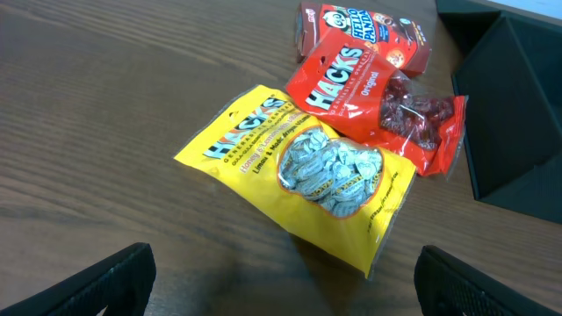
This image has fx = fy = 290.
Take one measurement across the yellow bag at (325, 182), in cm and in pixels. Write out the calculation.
Real span ≈ 16.0 cm
Opposite edges: (215, 118), (392, 221)
Span in the image = √((392 - 215)² + (221 - 118)²) = 205 px
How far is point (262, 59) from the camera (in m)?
0.31
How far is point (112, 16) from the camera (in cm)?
31.2
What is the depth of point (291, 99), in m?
0.24
